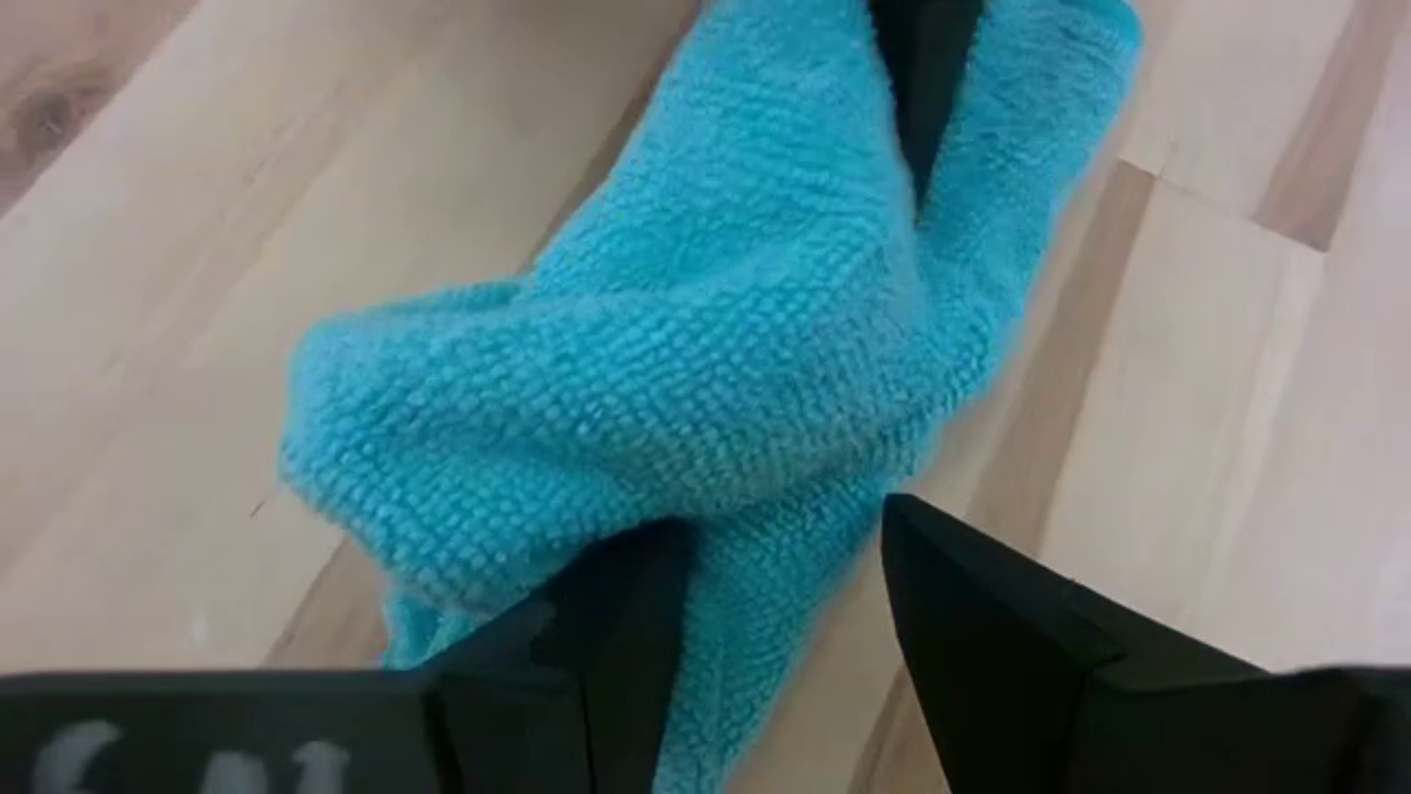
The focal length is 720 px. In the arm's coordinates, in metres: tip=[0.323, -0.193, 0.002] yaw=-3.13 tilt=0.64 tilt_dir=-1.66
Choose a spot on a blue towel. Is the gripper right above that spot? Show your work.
Blue towel: at (686, 376)
Going straight down, the gripper lands at: (777, 529)
Offset right in the image ≈ -0.016 m
Offset up in the image ≈ 0.014 m
Image right, in the arm's axes = (cos(yaw), sin(yaw)) = (cos(-3.13), sin(-3.13)) = (-1.000, -0.012)
Image up, in the arm's axes = (-sin(yaw), cos(yaw)) = (0.012, -1.000)
Move = offset right × image right + offset up × image up = -0.016 × (-1.000, -0.012) + 0.014 × (0.012, -1.000) = (0.016, -0.014) m
Goal = tip + move = (0.323, -0.193) + (0.016, -0.014) = (0.339, -0.207) m
Distance to move = √(0.016² + (-0.014)²) = 0.021 m
Lined up (within 0.02 m)? 0.021 ≥ 0.02, so no
